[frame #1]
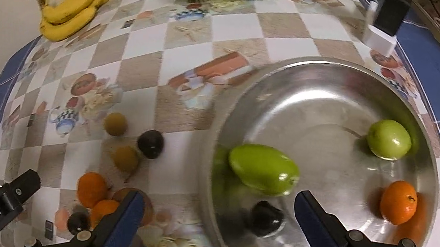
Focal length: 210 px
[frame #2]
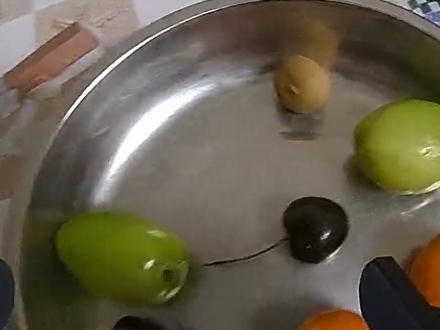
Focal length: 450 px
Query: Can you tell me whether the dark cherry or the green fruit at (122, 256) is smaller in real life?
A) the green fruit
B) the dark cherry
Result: B
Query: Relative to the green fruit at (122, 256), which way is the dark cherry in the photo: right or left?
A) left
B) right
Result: B
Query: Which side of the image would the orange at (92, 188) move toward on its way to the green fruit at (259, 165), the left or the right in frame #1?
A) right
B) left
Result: A
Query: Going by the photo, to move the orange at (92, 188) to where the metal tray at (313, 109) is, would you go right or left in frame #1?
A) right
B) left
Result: A
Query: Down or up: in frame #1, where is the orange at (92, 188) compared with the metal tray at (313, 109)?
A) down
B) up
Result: A
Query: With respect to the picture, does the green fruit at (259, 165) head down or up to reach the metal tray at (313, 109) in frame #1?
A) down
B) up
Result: B
